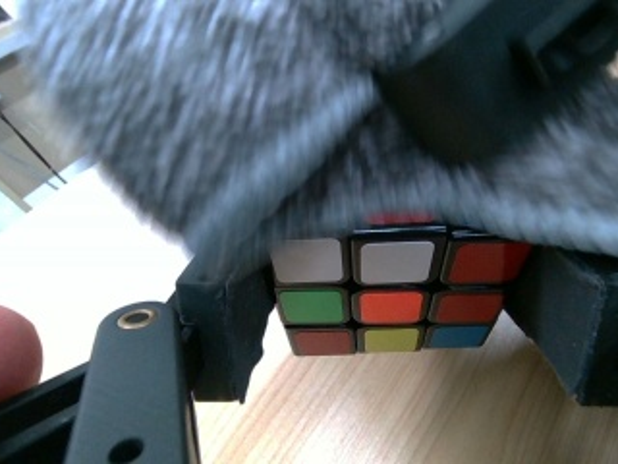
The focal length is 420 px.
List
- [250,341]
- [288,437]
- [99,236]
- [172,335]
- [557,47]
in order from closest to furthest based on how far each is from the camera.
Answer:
[557,47] → [172,335] → [250,341] → [288,437] → [99,236]

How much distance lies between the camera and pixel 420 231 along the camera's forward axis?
102 mm

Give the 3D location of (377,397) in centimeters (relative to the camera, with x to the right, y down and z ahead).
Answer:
(2.9, 6.9, 17.2)

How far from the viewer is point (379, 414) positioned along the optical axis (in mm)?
167

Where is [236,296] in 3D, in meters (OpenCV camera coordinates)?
(-0.016, 0.014, 0.093)

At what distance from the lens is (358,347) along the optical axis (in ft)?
0.441

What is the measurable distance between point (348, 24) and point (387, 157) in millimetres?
21

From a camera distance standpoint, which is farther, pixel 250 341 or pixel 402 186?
pixel 250 341

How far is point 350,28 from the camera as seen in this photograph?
0.060 metres

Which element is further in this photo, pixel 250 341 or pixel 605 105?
pixel 250 341

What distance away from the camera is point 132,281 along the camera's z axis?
0.298m

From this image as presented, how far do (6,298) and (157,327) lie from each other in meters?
0.335

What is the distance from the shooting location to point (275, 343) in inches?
8.38

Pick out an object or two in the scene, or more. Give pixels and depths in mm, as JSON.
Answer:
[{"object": "puzzle cube", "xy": [393, 294], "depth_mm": 114}]

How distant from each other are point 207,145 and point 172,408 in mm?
39

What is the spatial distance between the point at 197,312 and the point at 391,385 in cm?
11.3

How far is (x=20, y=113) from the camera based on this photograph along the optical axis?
1.325 metres

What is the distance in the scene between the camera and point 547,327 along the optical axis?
3.77 inches
